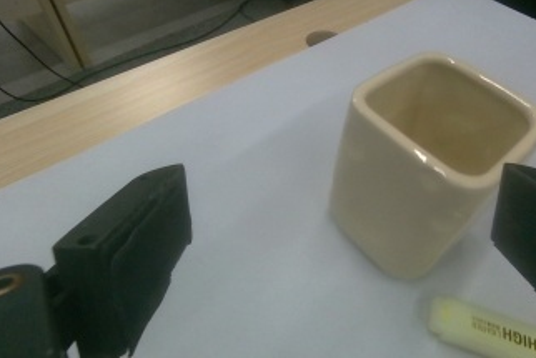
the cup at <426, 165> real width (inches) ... 3.0
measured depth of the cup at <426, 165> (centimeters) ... 15.4
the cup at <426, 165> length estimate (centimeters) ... 12.5
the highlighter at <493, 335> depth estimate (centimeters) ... 20.1
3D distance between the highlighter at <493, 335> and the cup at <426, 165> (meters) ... 0.120
